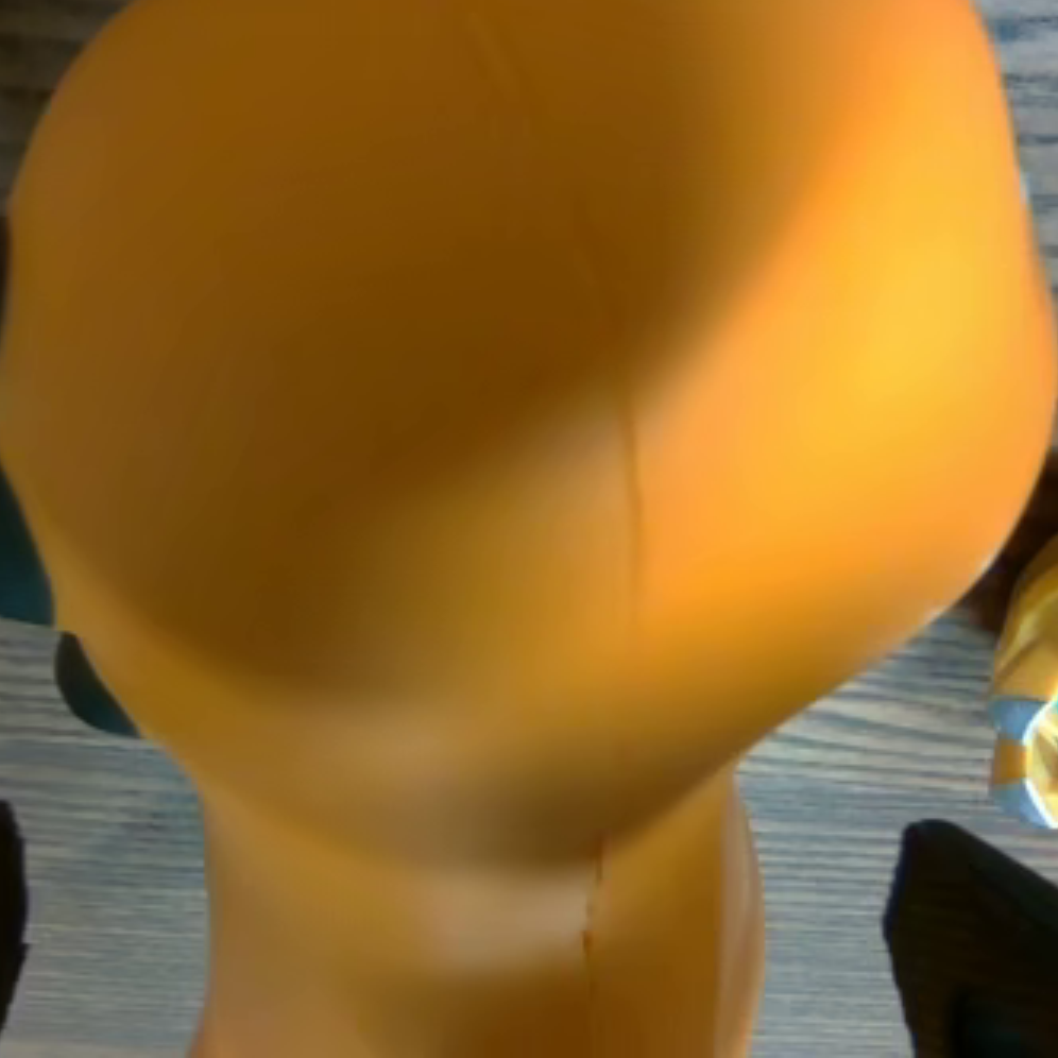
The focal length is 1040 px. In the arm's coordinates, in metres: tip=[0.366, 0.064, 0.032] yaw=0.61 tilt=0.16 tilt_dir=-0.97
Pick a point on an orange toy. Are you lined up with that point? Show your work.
Orange toy: at (505, 323)
Spot straight below the gripper: (458, 568)
Gap right in the picture ≈ 0.003 m
Gap up in the picture ≈ 0.060 m
Picture right, in the arm's axes = (cos(yaw), sin(yaw)) = (cos(0.61), sin(0.61)) = (0.820, 0.573)
Picture up, in the arm's axes = (-sin(yaw), cos(yaw)) = (-0.573, 0.820)
Move = gap right × picture right + gap up × picture up = 0.003 × (0.820, 0.573) + 0.060 × (-0.573, 0.820) = (-0.032, 0.051) m
Target = tip + move = (0.366, 0.064) + (-0.032, 0.051) = (0.334, 0.115) m
Distance to move = √((-0.032)² + 0.051²) = 0.060 m
Lined up (within 0.02 m)? 0.060 ≥ 0.02, so no
